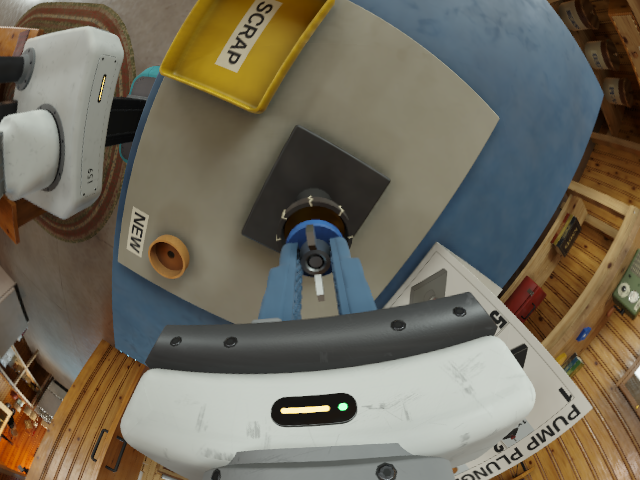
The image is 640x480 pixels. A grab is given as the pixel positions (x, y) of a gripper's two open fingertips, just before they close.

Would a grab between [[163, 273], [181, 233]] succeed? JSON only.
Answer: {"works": true}

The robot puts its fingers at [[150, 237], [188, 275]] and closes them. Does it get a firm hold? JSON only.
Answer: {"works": true}

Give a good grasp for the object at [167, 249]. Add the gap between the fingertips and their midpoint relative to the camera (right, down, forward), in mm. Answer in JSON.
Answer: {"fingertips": [[151, 232], [191, 275]], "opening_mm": 78, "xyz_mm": [-191, 19, 283]}

